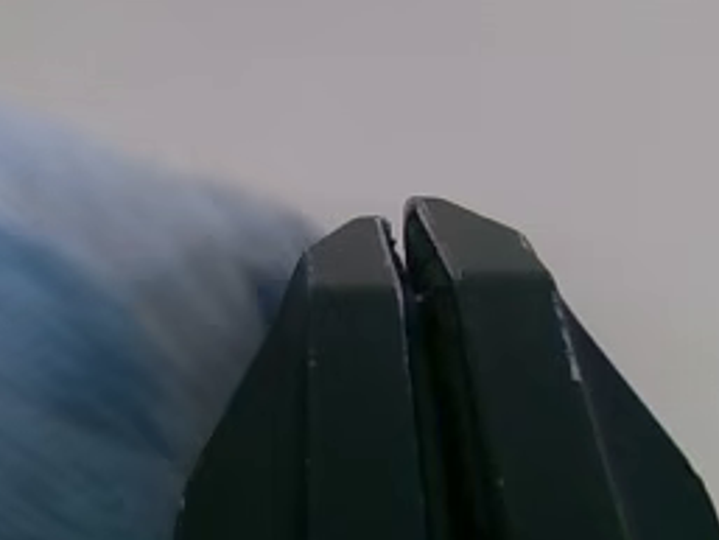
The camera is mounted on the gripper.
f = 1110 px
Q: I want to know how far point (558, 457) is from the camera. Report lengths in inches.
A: 2.5 in
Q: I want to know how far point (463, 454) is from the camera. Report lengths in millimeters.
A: 66 mm
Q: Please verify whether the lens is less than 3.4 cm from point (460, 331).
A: no
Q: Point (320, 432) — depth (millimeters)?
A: 66 mm
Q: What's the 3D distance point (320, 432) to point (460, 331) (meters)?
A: 0.012 m
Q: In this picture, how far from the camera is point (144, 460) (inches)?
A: 3.2 in
